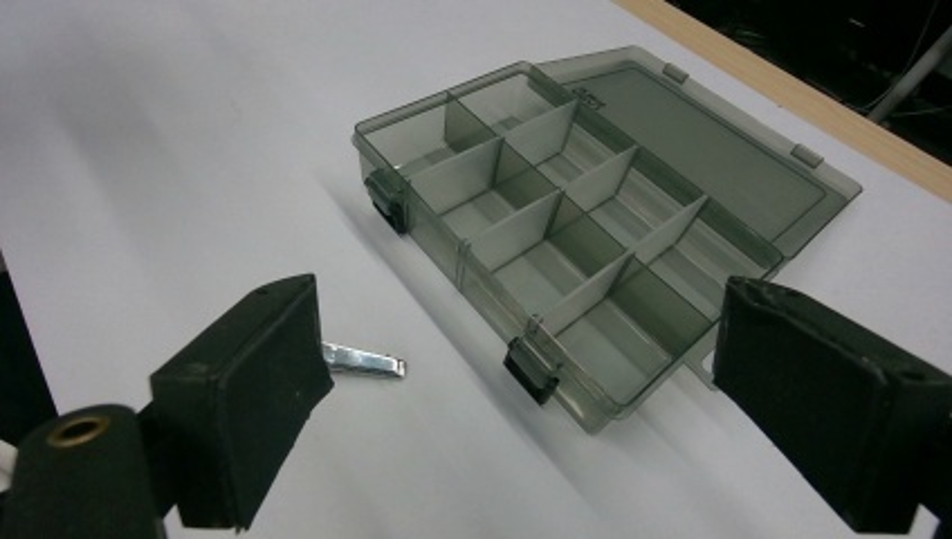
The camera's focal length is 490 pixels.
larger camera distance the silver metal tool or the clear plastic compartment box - the clear plastic compartment box
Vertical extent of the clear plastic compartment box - 43 millimeters
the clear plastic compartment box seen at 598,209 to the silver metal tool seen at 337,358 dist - 178 millimeters
